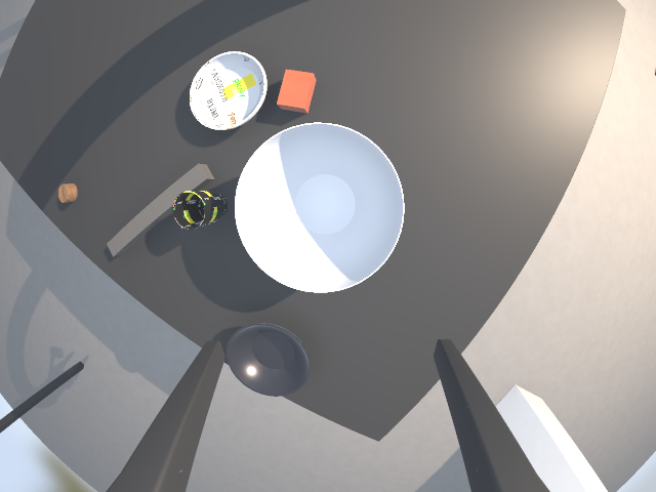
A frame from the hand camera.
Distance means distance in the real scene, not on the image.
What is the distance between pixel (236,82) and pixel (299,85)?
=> approximately 9 centimeters
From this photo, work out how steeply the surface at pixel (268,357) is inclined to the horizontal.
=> approximately 0 deg
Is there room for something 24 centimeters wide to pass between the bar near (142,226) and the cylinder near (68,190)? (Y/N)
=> N
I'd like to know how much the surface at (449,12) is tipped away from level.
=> approximately 0 deg
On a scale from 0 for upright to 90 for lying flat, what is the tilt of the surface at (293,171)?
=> approximately 45 deg
